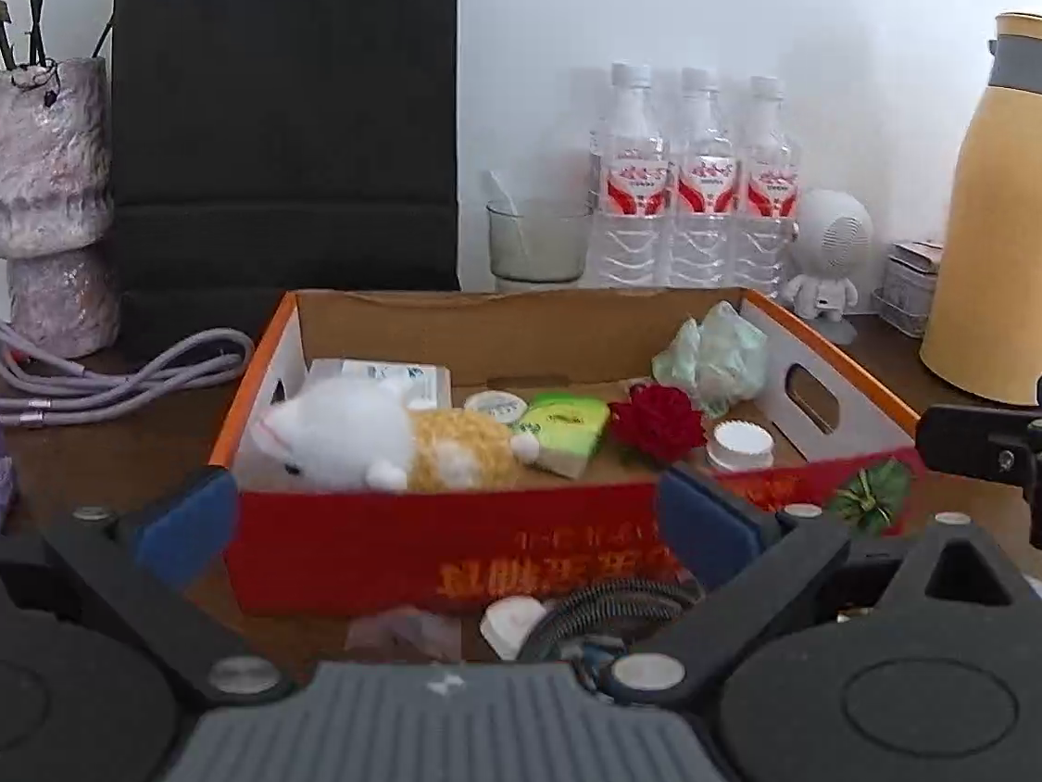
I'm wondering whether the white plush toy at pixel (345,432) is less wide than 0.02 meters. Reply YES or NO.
NO.
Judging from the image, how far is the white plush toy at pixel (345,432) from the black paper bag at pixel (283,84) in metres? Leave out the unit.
0.288
